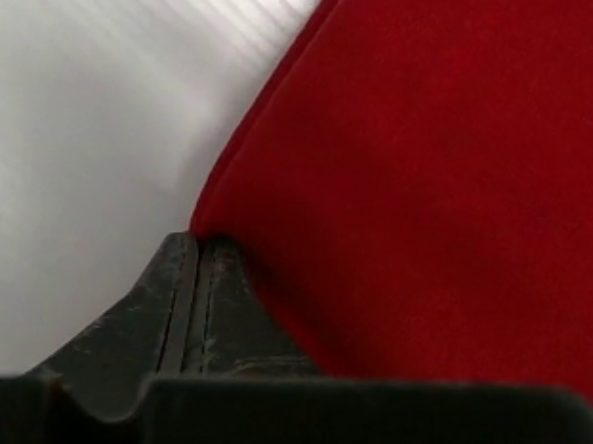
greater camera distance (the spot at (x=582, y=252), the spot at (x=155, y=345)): the spot at (x=582, y=252)
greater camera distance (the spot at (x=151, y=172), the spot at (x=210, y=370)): the spot at (x=151, y=172)
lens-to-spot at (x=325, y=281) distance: 6 inches
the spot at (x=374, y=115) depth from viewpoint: 6 inches
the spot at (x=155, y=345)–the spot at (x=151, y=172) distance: 3 inches
